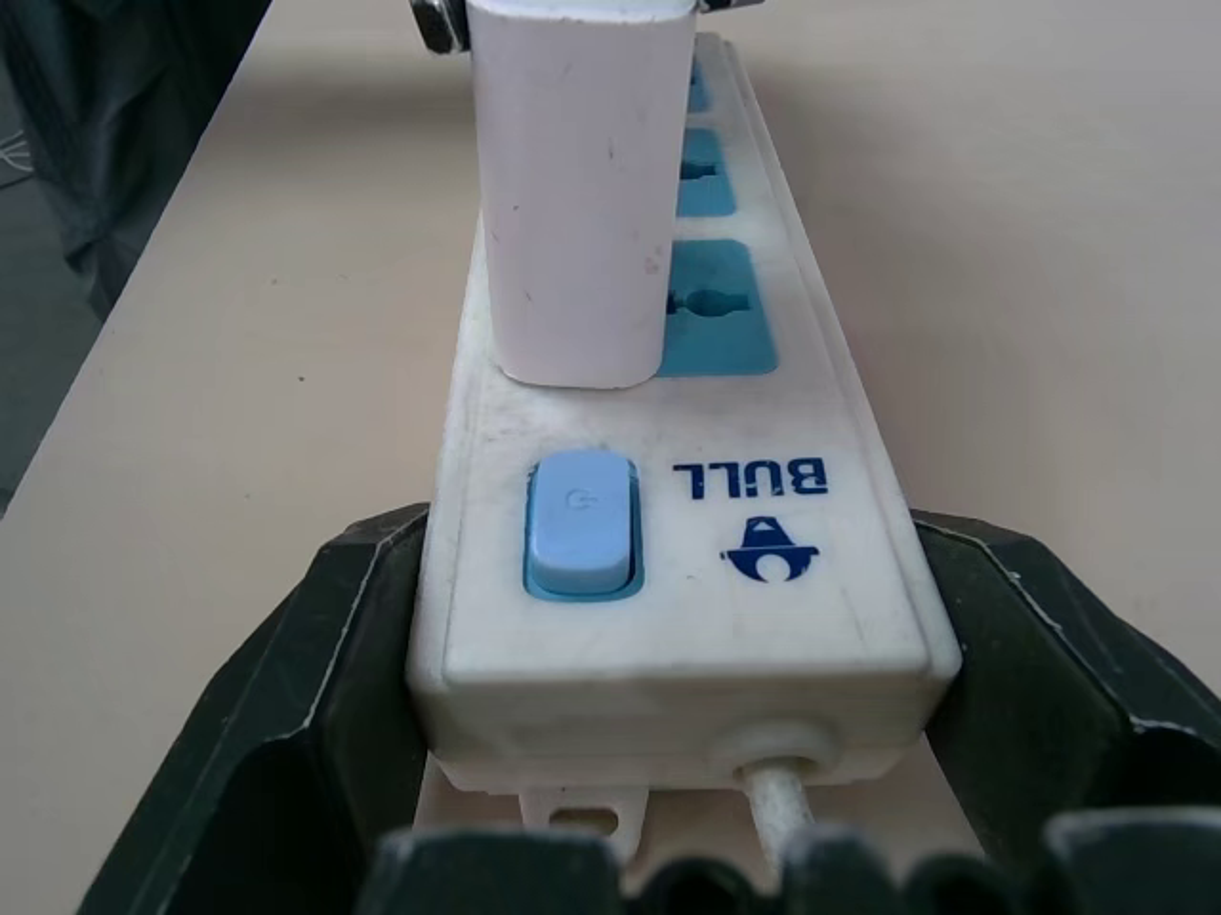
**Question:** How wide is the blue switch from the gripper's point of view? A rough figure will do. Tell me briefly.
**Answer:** 1 centimetre

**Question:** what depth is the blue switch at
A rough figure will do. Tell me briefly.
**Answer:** 8 centimetres.

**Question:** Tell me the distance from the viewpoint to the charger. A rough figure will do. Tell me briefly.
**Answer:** I'd estimate 8 centimetres.

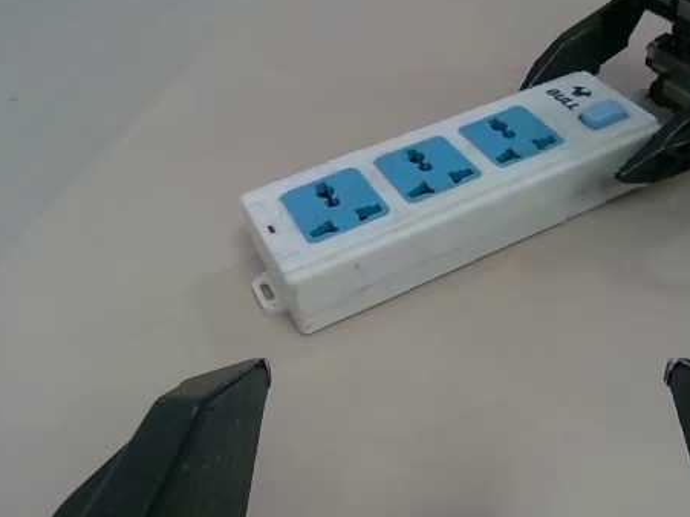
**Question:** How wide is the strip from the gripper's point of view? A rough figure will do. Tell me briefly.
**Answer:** 6 centimetres

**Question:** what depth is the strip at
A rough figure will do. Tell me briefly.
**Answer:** 23 centimetres.

